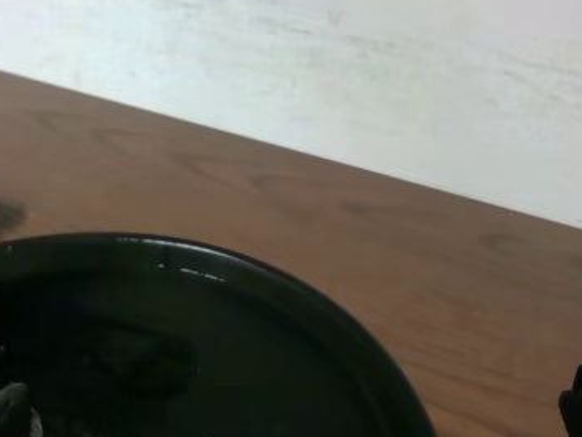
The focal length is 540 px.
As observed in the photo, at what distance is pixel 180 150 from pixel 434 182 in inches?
11.37

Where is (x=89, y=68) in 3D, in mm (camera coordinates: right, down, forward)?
(-266, -199, 707)

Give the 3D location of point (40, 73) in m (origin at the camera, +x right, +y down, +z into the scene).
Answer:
(-0.347, -0.201, 0.737)

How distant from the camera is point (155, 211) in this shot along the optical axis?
0.48m

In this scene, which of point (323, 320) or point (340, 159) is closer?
point (323, 320)

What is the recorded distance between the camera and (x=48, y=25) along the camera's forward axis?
2.307ft

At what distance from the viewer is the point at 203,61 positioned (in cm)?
64.8

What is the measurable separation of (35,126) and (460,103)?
47.2 centimetres

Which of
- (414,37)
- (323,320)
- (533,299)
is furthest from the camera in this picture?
(414,37)

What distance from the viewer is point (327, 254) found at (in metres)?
0.46

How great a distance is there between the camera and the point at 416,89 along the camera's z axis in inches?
22.64

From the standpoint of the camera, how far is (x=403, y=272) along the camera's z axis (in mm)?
451

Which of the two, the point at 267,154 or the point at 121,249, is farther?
the point at 267,154

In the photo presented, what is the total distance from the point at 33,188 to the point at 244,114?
0.872 ft

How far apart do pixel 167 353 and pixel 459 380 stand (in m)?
0.19

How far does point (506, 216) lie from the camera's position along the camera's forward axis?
572mm

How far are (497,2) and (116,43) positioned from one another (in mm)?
452

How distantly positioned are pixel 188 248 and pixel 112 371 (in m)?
0.11

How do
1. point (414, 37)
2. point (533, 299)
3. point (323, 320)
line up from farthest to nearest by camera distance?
point (414, 37), point (533, 299), point (323, 320)

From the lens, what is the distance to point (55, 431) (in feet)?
0.88

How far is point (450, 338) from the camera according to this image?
384mm

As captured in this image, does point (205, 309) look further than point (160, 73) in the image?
No

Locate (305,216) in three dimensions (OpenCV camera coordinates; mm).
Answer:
(14, -2, 510)
